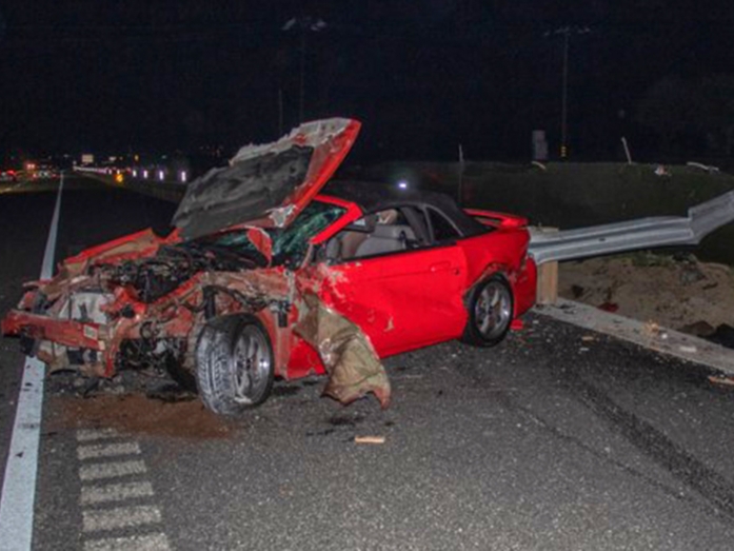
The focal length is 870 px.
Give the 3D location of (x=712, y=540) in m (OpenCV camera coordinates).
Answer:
(1.58, 1.22, 3.95)

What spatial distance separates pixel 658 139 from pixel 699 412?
2999 inches

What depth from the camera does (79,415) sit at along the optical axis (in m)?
5.77

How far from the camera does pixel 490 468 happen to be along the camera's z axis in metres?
4.85

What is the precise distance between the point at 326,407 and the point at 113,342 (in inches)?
58.7

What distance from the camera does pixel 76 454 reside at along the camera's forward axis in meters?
5.03

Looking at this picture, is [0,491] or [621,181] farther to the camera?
[621,181]

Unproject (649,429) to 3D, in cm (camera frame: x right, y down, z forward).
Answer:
(180, 98, 551)

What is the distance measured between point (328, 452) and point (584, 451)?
1.52m

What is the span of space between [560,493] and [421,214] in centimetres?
338

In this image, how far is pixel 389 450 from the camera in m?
5.16

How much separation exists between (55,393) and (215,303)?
145cm

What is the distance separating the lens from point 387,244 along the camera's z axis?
291 inches

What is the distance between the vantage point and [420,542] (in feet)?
12.9

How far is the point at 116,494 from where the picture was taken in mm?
4452

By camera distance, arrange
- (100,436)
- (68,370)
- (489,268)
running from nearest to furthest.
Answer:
(100,436) < (68,370) < (489,268)

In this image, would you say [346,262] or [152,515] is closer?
[152,515]

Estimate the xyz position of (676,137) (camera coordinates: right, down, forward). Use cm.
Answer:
(2644, -1178, 7361)

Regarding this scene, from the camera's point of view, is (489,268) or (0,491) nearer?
(0,491)

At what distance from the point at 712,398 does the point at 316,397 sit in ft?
9.39

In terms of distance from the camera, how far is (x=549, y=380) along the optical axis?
21.9ft

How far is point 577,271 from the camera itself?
12.0m

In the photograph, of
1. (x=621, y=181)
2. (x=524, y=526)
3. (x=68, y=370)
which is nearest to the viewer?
(x=524, y=526)
